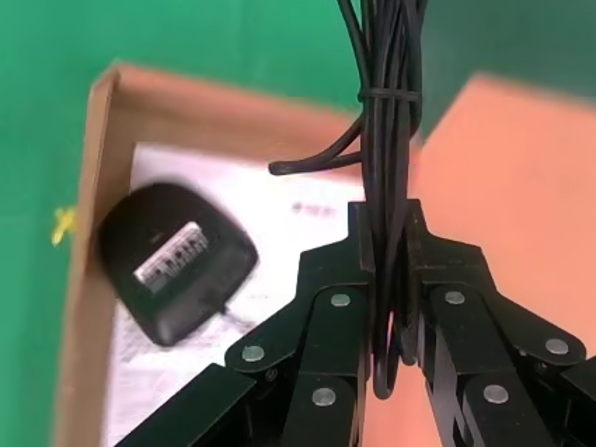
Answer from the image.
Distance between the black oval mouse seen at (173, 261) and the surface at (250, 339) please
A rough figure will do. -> Approximately 21cm.
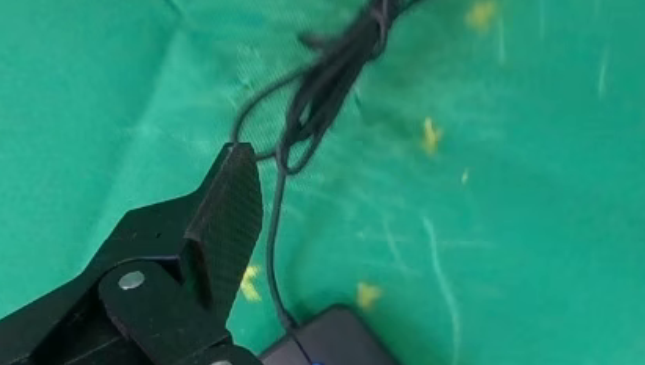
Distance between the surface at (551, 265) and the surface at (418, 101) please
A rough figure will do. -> Approximately 12cm.
